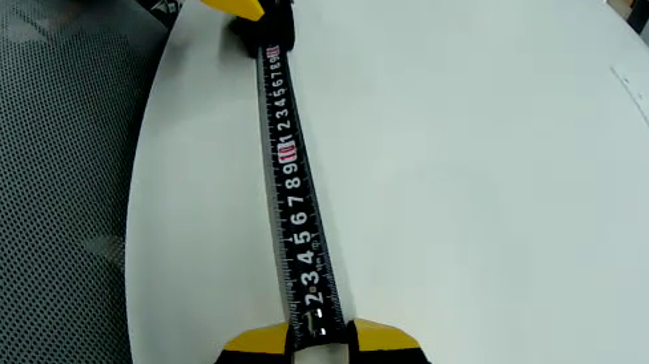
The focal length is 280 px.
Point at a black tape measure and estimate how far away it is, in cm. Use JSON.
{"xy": [306, 274], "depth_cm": 12.2}
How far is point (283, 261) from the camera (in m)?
0.127
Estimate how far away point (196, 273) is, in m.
0.141
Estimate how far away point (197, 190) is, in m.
0.164
